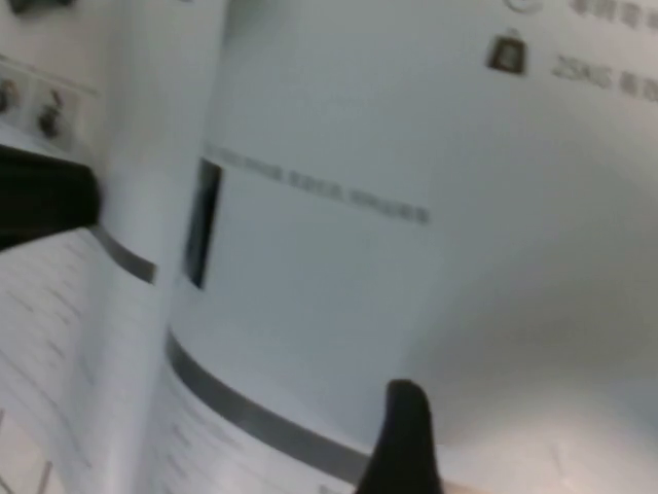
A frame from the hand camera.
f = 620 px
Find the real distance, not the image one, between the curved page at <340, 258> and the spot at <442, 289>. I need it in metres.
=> Approx. 0.032 meters.
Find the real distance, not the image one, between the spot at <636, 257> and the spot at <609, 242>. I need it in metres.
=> Approx. 0.007 meters.
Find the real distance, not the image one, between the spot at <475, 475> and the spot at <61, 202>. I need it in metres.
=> Approx. 0.180 meters.
